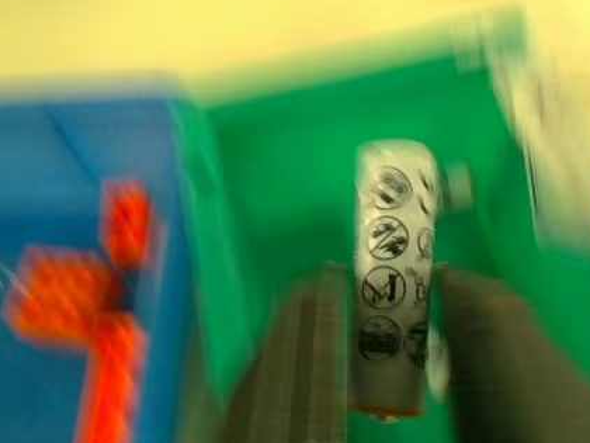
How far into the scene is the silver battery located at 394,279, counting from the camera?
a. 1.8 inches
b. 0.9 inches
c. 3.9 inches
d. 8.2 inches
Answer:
c. 3.9 inches
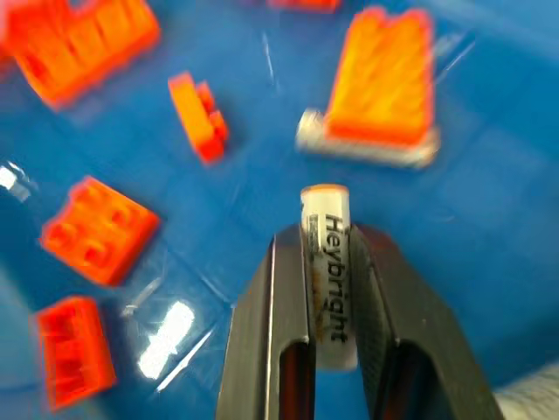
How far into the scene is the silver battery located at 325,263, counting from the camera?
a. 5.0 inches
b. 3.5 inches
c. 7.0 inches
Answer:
b. 3.5 inches
